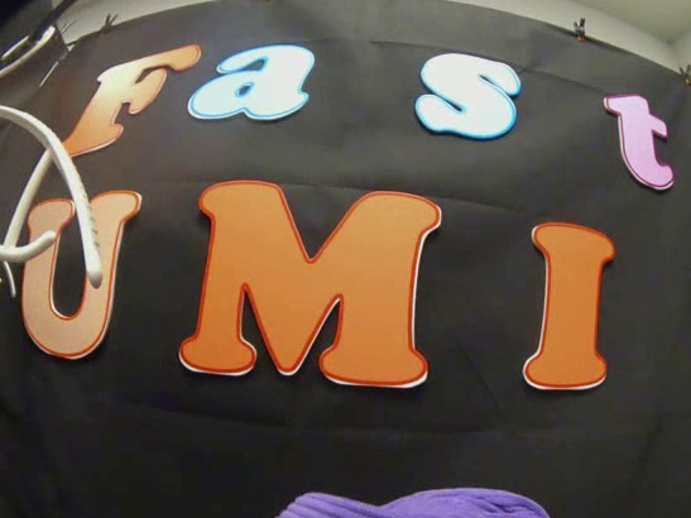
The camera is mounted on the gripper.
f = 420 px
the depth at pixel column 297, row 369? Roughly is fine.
56 centimetres, roughly.
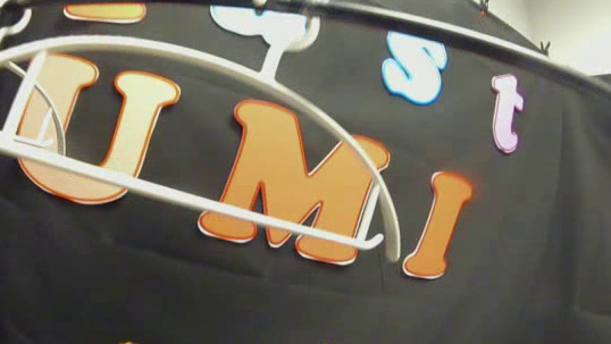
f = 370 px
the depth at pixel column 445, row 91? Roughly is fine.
84 centimetres, roughly.
